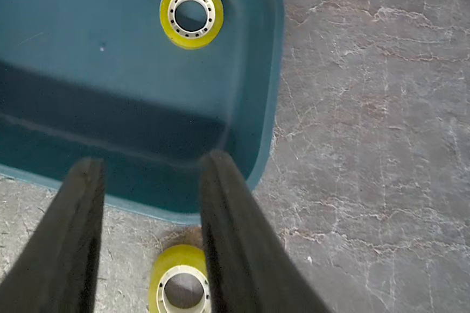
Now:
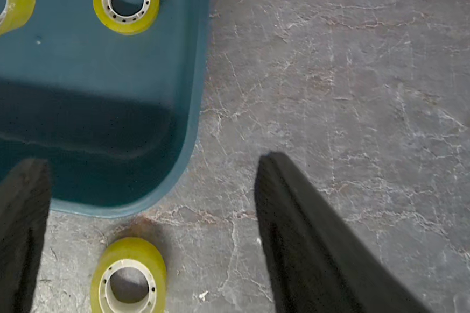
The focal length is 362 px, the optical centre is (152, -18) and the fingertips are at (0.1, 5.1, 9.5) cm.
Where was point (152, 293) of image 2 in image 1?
[207, 300]
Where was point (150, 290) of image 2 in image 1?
[204, 297]
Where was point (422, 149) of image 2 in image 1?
out of view
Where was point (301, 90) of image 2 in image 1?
[355, 116]
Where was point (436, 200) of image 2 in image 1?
out of view
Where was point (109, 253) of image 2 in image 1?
[166, 258]
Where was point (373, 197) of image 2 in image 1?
[424, 226]
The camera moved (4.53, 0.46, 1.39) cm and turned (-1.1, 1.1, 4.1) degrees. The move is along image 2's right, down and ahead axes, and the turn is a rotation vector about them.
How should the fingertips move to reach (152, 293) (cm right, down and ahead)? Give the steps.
Match in image 1: (207, 300)
Lens distortion: small
With the camera's turn undone = (207, 300) rotated by (1.1, -1.1, -4.1) degrees = (221, 283)
Disparity in x = 221 - 152 = 69 px
Pixels from centre = 221 - 152 = 69 px
Depth = (focal length * move right - pixels from centre * move ahead) / disparity = (362 * 4.53 - 69 * 1.39) / 69 = (1639.86 - 95.91) / 69 = 1543.95 / 69 = 22.4 cm
Right of the camera ~ 0.0 cm
Down from the camera ~ 18.0 cm
From the fingertips = (right, down, depth) - fingertips = (0.0, 18.0, 22.4) - (0.1, 5.1, 9.5) = (-0.1, 12.9, 12.9) cm
Is that point where the fingertips would close? no
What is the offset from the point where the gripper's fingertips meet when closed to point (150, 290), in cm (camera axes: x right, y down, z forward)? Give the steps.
Match in image 1: (204, 297)
Lens distortion: small
With the camera's turn undone = (204, 297) rotated by (1.1, -1.1, -4.1) degrees = (218, 280)
Disparity in x = 218 - 150 = 68 px
Pixels from centre = 218 - 152 = 66 px
Depth = (focal length * move right - pixels from centre * move ahead) / disparity = (362 * 4.53 - 66 * 1.39) / 68 = (1639.86 - 91.74) / 68 = 1548.12 / 68 = 22.8 cm
Right of the camera ~ -0.1 cm
Down from the camera ~ 18.1 cm
From the fingertips = (right, down, depth) - fingertips = (-0.1, 18.1, 22.8) - (0.1, 5.1, 9.5) = (-0.2, 13.0, 13.3) cm
Is that point where the fingertips would close? no
